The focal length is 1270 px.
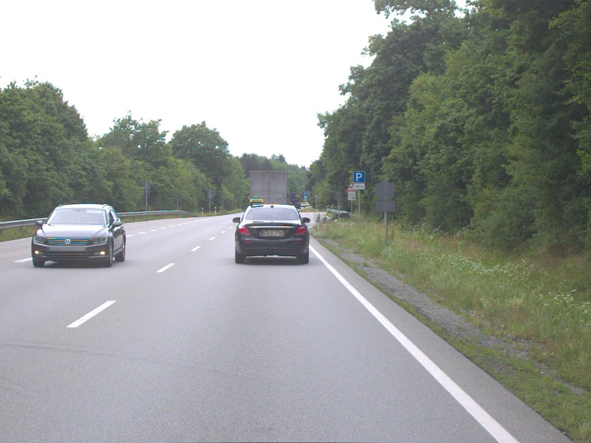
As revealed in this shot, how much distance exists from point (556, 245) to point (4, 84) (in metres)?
53.9

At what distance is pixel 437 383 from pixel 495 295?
10.1 m

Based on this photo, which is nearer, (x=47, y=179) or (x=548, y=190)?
(x=548, y=190)

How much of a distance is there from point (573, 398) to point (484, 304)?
29.4 ft

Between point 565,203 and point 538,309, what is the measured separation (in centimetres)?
1455

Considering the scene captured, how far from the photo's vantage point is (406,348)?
43.4 feet

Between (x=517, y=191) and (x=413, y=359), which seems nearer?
(x=413, y=359)

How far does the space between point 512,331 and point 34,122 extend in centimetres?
6664

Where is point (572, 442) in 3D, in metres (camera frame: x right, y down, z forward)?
(1.77, 1.40, 8.10)

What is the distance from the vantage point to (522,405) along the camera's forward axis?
31.2 ft

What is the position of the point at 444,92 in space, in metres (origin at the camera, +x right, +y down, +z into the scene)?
(7.04, -6.02, 59.66)

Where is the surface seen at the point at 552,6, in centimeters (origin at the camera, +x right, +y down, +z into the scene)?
(476, -396, 2353)

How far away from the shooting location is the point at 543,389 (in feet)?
34.5

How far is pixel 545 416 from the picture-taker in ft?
29.5

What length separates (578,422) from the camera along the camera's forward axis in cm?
866

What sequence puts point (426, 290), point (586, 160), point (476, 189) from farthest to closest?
point (476, 189)
point (586, 160)
point (426, 290)

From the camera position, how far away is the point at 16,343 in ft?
43.8

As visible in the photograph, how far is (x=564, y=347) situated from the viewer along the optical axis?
41.8ft

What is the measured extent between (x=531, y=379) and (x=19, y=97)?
7093cm

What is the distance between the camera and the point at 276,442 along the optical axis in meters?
8.02

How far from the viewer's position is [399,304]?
19.0 meters

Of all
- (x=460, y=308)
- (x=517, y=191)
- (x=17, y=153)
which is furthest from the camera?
(x=17, y=153)
